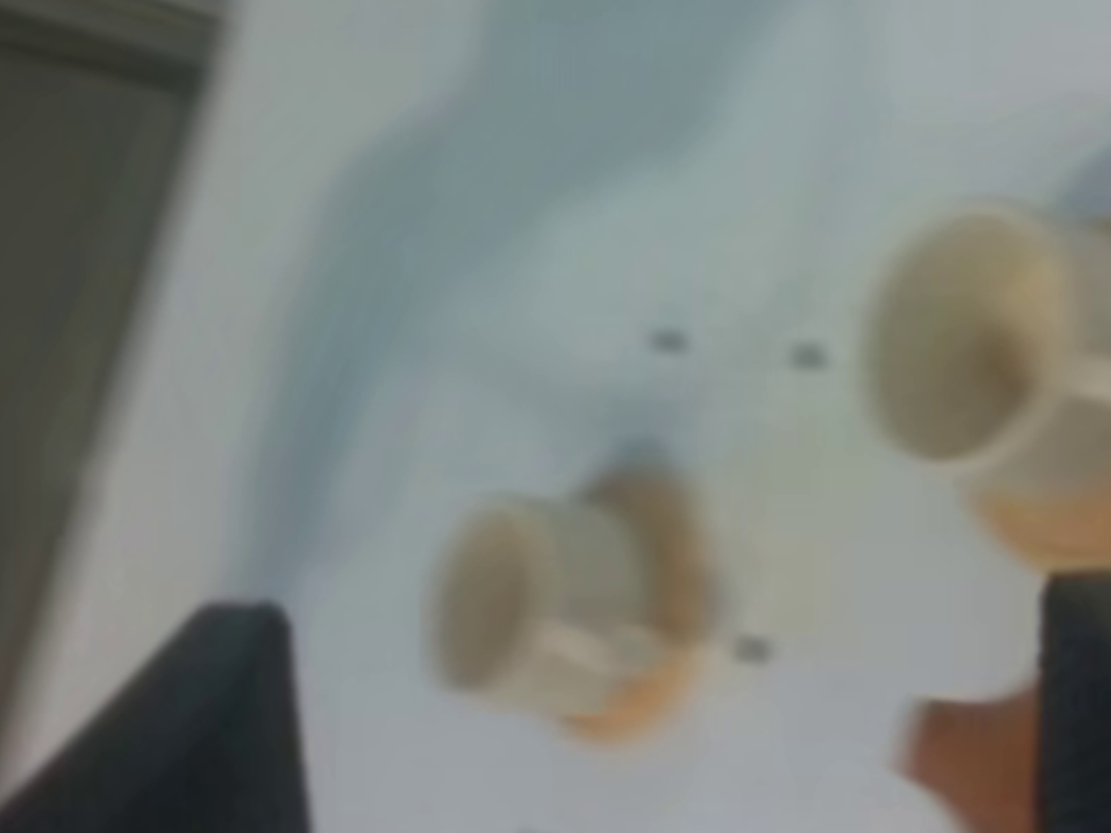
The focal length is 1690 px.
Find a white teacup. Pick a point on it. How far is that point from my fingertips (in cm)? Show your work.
Where the fingertips would meet: at (638, 651), depth ≈ 12.0 cm
White teacup: at (1081, 348), depth ≈ 29.8 cm
Forward = object depth - fingertip depth = 29.8 - 12.0 = 17.8 cm
Right of the fingertips ≈ 8.1 cm
Down from the fingertips ≈ -0.9 cm
Total distance = √(forward² + right² + down²) = √(17.8² + 8.1² + (-0.9)²) = 19.6 cm
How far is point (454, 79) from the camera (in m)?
0.582
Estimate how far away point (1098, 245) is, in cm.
31.4
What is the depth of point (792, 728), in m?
0.387
